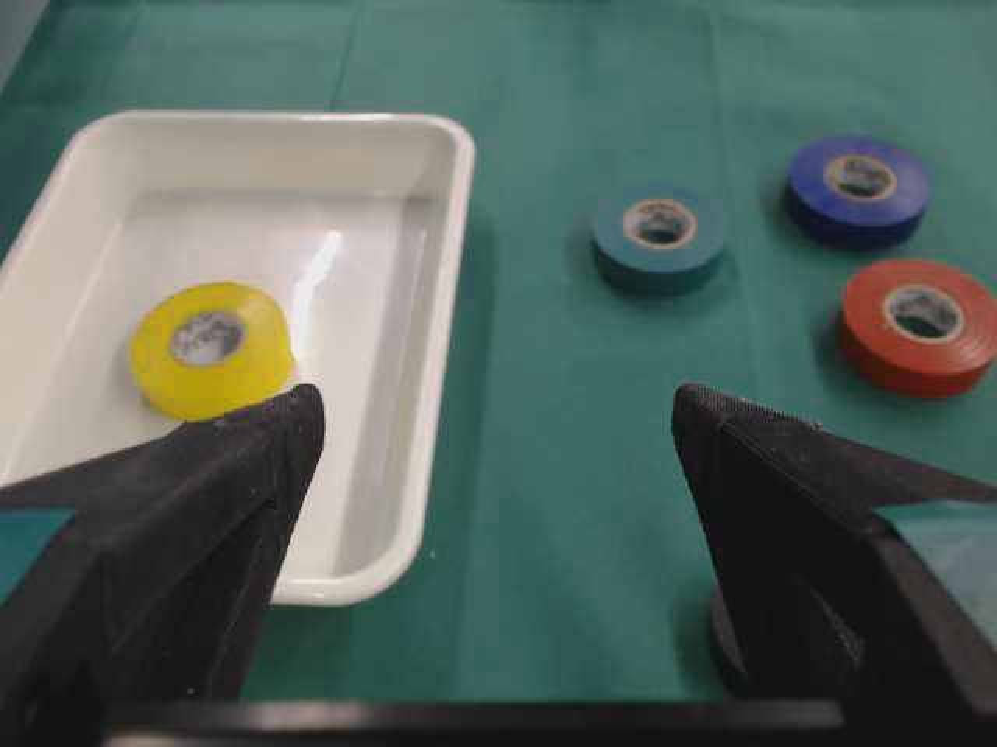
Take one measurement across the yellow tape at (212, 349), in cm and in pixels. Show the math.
True size ≈ 7.4 cm
Edges: (135, 375), (285, 324)
Size in the image = √((285 - 135)² + (375 - 324)²) = 158 px
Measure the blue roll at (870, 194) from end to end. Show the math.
True size ≈ 7.3 cm
Edges: (788, 178), (925, 206)
Size in the image = √((925 - 788)² + (206 - 178)²) = 140 px
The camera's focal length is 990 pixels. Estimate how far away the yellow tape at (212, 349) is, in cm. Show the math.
Distance from the camera = focal length × true size / size in the image = 990 × 7.4 / 158 = 46.4 cm
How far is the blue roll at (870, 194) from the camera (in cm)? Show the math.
Distance from the camera = focal length × true size / size in the image = 990 × 7.3 / 140 = 51.6 cm
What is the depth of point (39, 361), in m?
0.496
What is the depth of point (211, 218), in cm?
57.0
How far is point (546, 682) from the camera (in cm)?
38.9
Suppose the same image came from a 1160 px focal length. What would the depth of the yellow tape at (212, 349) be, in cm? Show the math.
Distance from the camera = focal length × true size / size in the image = 1160 × 7.4 / 158 = 54.3 cm
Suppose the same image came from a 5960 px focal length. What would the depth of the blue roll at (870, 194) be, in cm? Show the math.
Distance from the camera = focal length × true size / size in the image = 5960 × 7.3 / 140 = 310.8 cm
